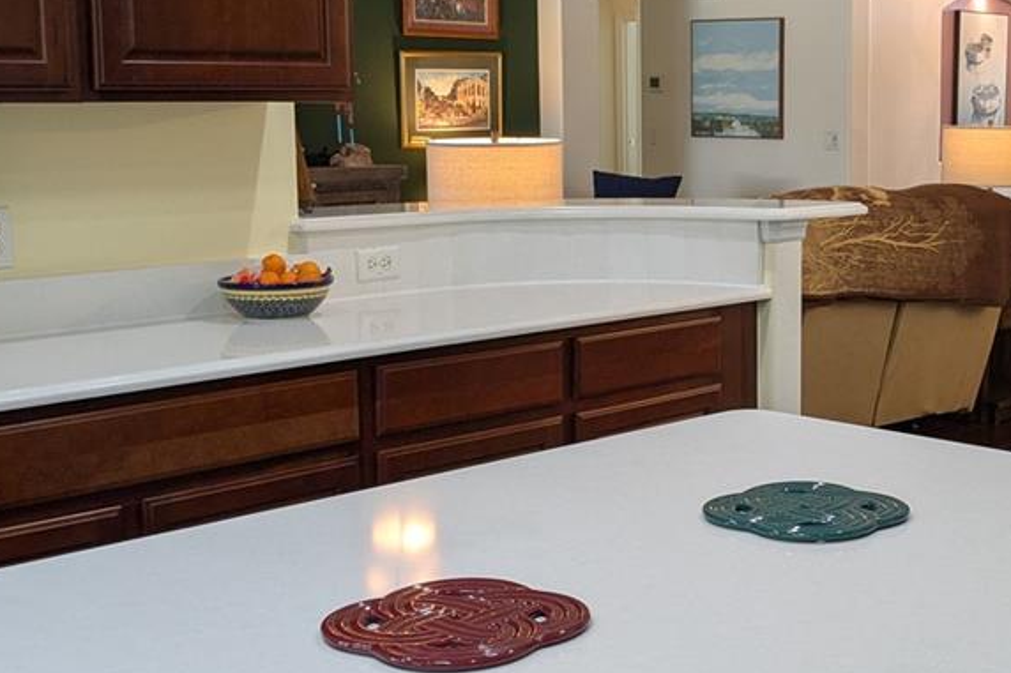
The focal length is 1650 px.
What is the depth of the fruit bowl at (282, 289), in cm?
344.7
